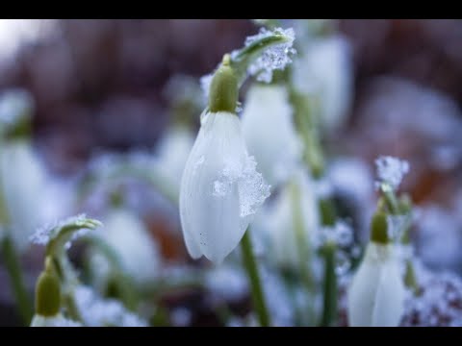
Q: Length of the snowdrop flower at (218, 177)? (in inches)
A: about 1.1 in
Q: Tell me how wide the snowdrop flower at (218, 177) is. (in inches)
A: about 0.4 in
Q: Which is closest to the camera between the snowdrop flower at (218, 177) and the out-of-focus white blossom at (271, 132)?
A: the snowdrop flower
